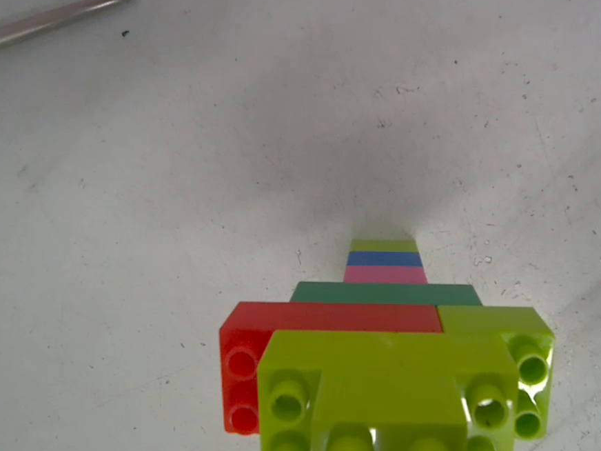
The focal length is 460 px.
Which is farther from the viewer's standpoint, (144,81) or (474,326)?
(144,81)

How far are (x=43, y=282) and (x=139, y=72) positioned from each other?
106 mm

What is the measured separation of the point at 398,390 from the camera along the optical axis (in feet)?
0.327

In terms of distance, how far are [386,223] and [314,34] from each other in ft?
0.276

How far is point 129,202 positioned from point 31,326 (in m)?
0.080

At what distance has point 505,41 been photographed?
0.615 ft

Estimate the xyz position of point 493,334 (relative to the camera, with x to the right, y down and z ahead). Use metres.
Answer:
(0.052, 0.027, 0.117)

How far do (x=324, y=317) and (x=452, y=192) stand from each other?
0.104 metres

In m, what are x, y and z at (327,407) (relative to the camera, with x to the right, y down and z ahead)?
(0.006, 0.035, 0.097)

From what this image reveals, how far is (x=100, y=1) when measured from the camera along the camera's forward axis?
0.208 meters

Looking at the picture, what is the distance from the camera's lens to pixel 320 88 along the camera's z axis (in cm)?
20.4

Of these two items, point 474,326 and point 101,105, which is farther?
point 101,105

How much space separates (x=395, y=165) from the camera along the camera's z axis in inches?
8.12

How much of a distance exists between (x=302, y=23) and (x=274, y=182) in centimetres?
6.6

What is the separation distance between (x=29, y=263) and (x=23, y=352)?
4.4 centimetres

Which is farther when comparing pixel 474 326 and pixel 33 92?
pixel 33 92

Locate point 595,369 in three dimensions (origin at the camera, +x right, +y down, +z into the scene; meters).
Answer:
(0.149, 0.068, 0.215)

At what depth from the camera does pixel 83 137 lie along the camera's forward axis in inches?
8.79

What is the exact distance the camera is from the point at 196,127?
215 mm

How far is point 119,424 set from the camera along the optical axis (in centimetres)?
25.6

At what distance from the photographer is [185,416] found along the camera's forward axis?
0.250 metres

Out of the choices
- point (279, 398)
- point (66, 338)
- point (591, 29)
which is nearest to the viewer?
point (279, 398)

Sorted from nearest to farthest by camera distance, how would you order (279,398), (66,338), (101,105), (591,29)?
1. (279,398)
2. (591,29)
3. (101,105)
4. (66,338)
